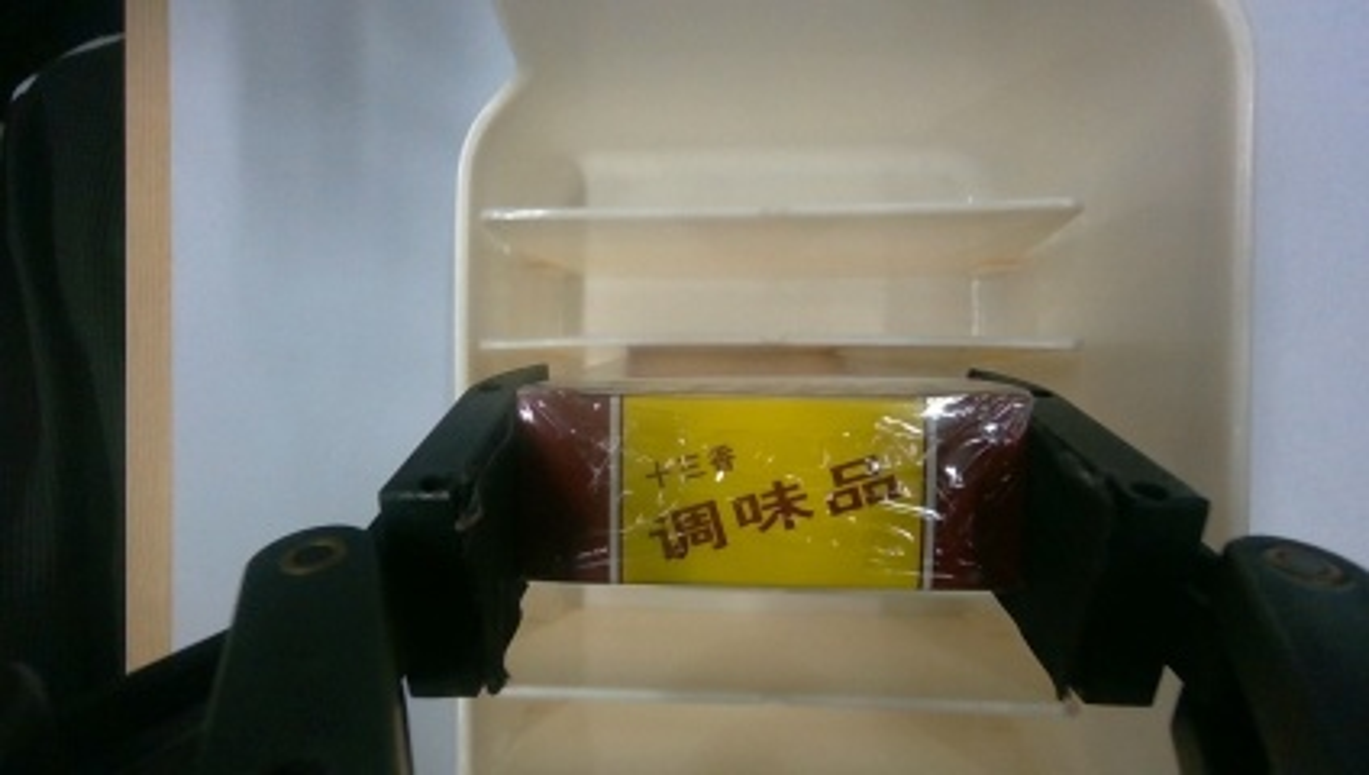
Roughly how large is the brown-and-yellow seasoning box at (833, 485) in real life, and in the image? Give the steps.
Real size ≈ 5.9 cm
Opposite edges: (521, 485), (1021, 485)
Apparent size = 1021 - 521 = 500 px
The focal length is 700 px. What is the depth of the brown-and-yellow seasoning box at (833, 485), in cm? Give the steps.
Depth = focal length · real size / apparent size = 700 · 5.9 / 500 = 8.3 cm
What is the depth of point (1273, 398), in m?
0.196
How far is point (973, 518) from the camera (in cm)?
8.2
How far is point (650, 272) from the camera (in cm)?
19.9
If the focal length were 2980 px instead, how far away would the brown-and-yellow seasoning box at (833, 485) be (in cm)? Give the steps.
Depth = focal length · real size / apparent size = 2980 · 5.9 / 500 = 35.2 cm
